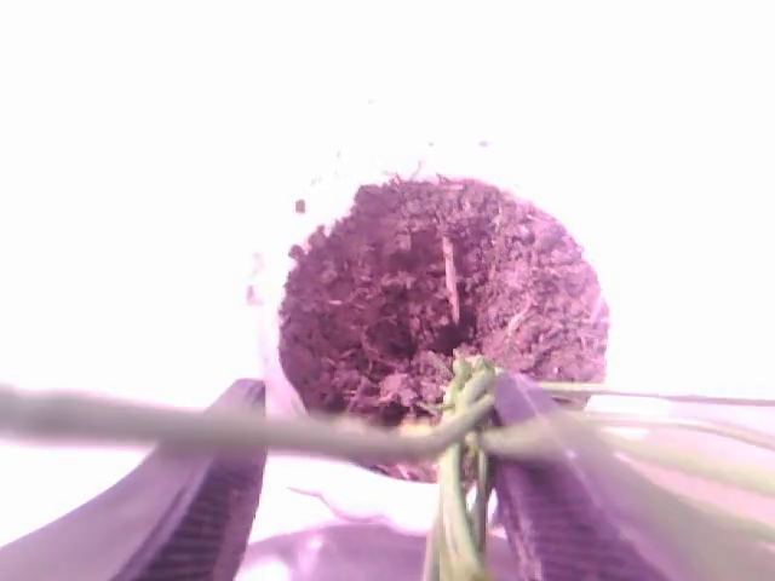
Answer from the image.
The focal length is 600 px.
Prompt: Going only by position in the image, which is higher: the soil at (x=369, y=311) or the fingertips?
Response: The soil at (x=369, y=311).

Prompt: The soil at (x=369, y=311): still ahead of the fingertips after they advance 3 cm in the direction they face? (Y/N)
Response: Y.

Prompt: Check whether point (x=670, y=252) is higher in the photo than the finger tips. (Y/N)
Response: Y.

